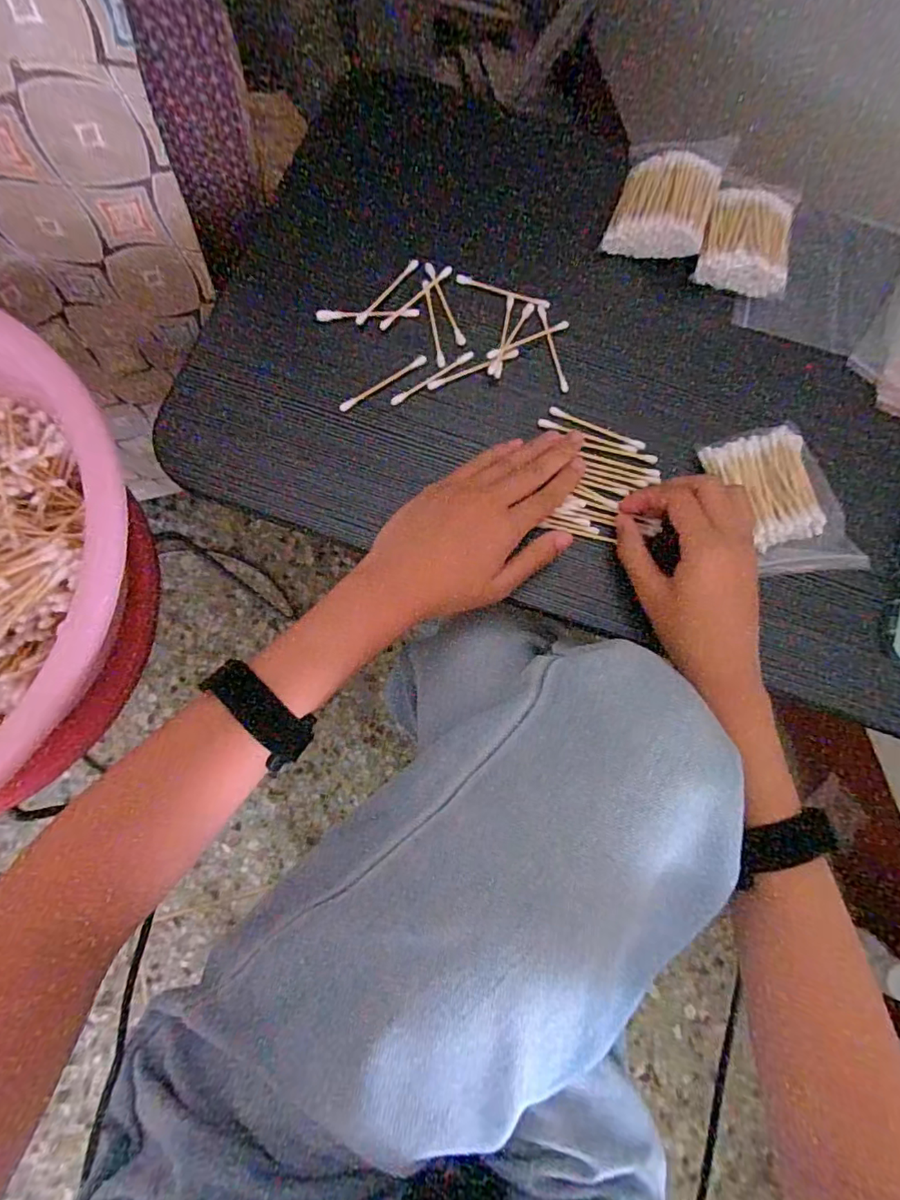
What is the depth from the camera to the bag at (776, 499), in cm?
35.7
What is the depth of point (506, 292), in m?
0.390
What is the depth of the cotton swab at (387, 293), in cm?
38.2
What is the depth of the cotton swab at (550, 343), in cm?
38.6
